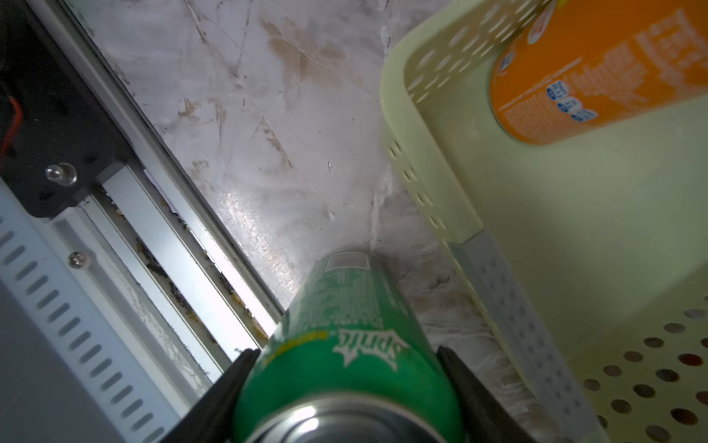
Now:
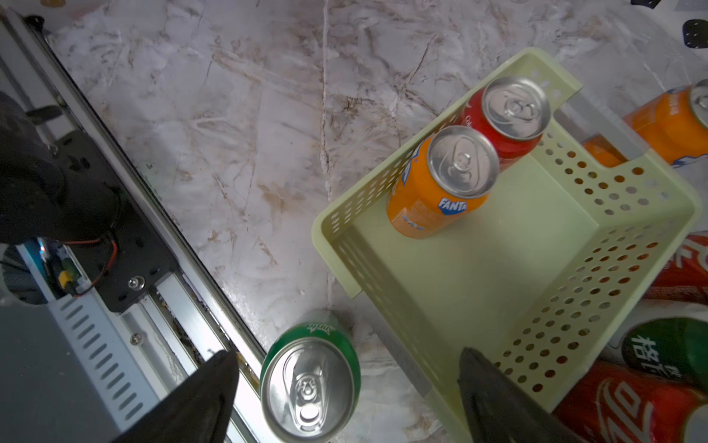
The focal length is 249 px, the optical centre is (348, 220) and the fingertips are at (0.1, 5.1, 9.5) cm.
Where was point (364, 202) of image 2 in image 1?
[462, 61]
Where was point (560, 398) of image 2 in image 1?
out of view
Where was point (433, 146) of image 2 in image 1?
out of view
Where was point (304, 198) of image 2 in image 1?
[341, 56]
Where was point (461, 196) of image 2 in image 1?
out of view
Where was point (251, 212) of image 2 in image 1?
[249, 72]
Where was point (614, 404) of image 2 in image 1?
out of view
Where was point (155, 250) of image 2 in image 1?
[90, 124]
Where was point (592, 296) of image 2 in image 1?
out of view
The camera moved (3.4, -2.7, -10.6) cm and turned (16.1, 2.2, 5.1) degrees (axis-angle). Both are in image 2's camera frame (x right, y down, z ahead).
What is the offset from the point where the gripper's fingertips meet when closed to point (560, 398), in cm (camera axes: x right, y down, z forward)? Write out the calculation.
Match in image 1: out of view, so can't triangulate
Depth ≈ 17.9 cm
Right of the camera ≈ 15.3 cm
Down from the camera ≈ 12.0 cm
Offset = (right, down, depth) - fingertips = (15.3, 12.0, 17.9) - (0.1, 5.1, 9.5) = (15.2, 6.9, 8.4) cm
Between the fingers? no
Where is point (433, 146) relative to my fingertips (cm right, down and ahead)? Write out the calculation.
Match in image 1: out of view, so can't triangulate
Depth ≈ 18.5 cm
Right of the camera ≈ 6.3 cm
Down from the camera ≈ -5.1 cm
Offset = (right, down, depth) - fingertips = (6.3, -5.1, 18.5) - (0.1, 5.1, 9.5) = (6.2, -10.2, 9.0) cm
Between the fingers? no
